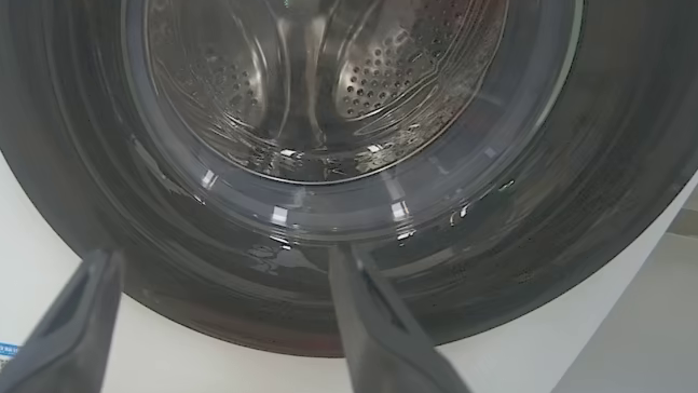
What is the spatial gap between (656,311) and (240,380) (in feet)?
2.808

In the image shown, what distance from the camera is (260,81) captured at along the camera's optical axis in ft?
1.317

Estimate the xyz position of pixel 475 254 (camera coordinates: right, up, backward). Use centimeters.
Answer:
(8.9, -4.2, -41.6)

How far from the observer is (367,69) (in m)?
0.402

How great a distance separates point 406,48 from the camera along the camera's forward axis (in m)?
0.395

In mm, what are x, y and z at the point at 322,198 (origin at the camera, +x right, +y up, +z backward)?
(-23, -1, -445)

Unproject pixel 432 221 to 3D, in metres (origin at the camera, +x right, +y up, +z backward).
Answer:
(0.062, -0.019, -0.433)

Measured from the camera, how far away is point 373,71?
15.90 inches

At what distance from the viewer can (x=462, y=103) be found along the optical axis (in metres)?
0.419

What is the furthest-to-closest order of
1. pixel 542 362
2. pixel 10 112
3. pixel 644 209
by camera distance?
pixel 542 362
pixel 644 209
pixel 10 112

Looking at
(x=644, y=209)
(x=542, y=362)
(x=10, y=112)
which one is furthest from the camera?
(x=542, y=362)

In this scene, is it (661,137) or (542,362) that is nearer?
(661,137)

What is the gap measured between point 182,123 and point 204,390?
27.3 centimetres

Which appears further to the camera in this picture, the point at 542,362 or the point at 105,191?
the point at 542,362

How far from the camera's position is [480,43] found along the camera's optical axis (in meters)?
0.392

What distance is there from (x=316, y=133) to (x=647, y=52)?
0.217 m

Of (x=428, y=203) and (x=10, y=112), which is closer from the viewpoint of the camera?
(x=10, y=112)

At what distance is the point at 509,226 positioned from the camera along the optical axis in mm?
409

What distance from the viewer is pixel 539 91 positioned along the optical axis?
1.282ft

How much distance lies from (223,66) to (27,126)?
151mm

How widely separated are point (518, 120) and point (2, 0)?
14.10 inches

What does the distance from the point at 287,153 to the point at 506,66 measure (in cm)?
17.1

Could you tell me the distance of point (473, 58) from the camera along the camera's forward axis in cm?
40.0
